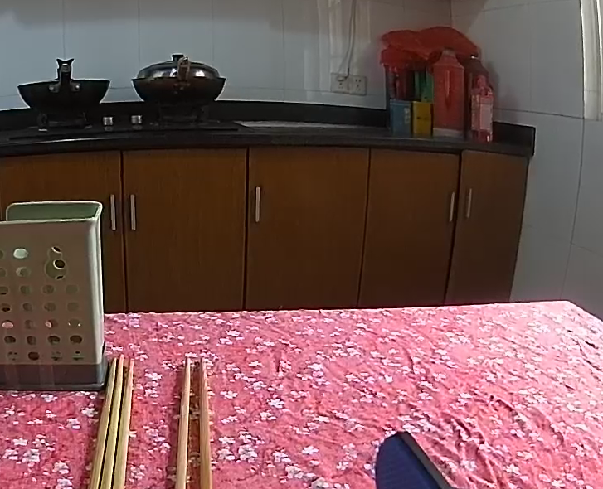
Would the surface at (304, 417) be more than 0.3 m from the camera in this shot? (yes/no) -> Yes.
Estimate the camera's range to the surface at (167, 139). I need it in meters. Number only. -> 1.45
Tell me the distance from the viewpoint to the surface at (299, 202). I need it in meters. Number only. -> 1.64
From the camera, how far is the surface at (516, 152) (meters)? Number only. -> 1.89
